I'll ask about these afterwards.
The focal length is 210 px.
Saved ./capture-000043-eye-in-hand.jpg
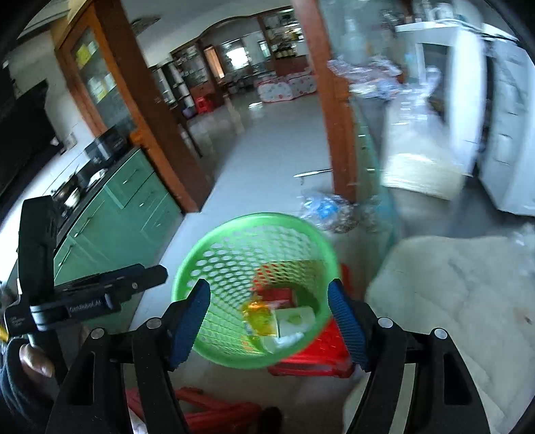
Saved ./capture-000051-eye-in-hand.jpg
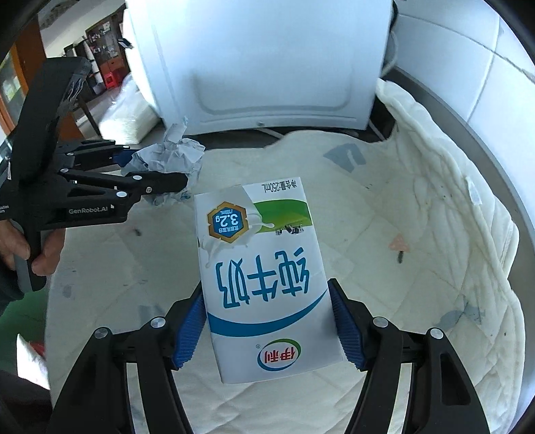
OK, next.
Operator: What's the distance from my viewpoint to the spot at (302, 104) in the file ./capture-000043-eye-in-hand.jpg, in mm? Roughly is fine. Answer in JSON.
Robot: {"value_mm": 3038}
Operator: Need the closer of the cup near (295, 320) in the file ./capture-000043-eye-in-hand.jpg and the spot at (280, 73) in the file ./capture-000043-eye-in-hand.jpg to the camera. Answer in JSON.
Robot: {"value": "cup near (295, 320) in the file ./capture-000043-eye-in-hand.jpg"}
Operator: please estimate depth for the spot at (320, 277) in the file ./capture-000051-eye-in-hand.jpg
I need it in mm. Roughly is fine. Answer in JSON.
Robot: {"value_mm": 101}
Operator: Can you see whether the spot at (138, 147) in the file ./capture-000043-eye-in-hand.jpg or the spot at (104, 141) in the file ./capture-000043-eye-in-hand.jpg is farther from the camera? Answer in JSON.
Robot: {"value": "spot at (138, 147) in the file ./capture-000043-eye-in-hand.jpg"}
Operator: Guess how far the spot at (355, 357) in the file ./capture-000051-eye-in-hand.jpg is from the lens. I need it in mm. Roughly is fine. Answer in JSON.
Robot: {"value_mm": 62}
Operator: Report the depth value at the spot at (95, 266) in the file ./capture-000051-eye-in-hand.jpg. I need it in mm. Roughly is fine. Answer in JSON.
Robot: {"value_mm": 178}
